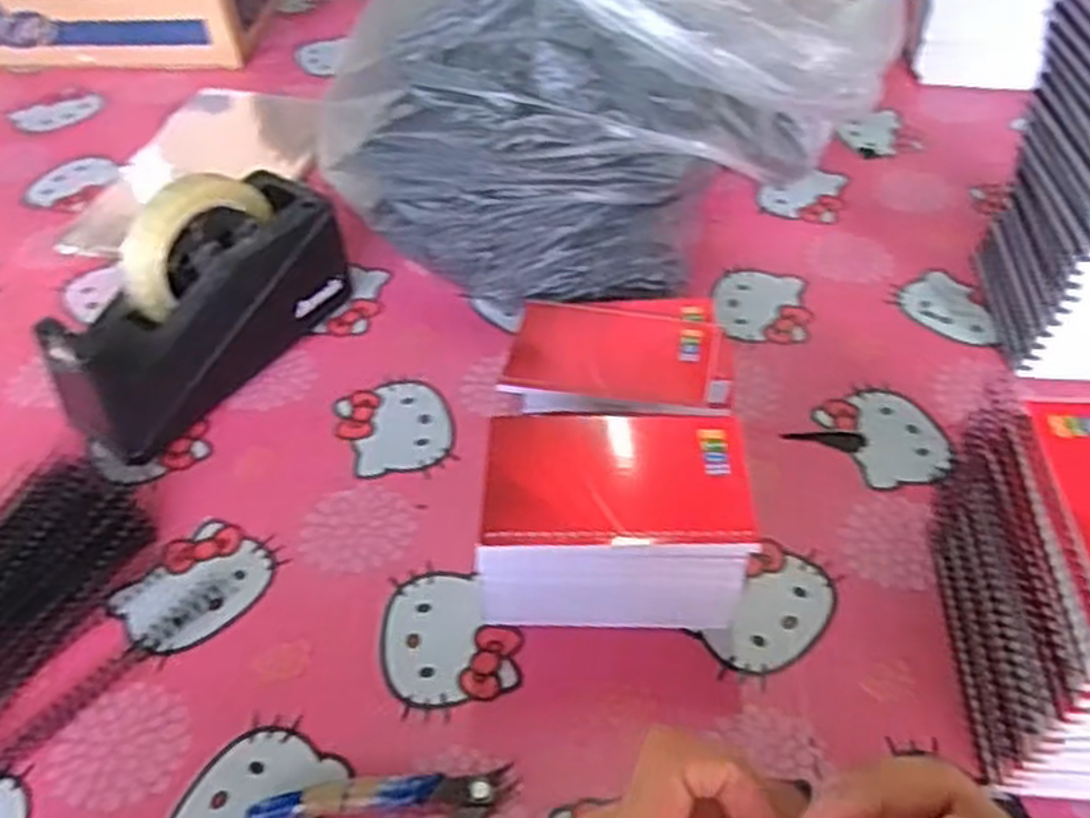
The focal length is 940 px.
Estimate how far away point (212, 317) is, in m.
0.590
